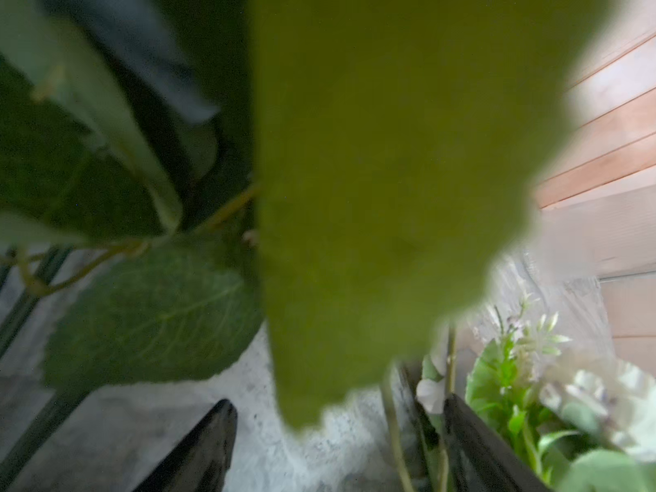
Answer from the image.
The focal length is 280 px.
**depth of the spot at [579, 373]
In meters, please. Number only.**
0.11

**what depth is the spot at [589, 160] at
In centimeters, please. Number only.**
39

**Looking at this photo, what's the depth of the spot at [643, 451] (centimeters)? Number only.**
9

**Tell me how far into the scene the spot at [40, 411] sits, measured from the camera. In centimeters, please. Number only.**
9

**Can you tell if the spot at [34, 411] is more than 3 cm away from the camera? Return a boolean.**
true

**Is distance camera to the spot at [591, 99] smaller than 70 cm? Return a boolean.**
true

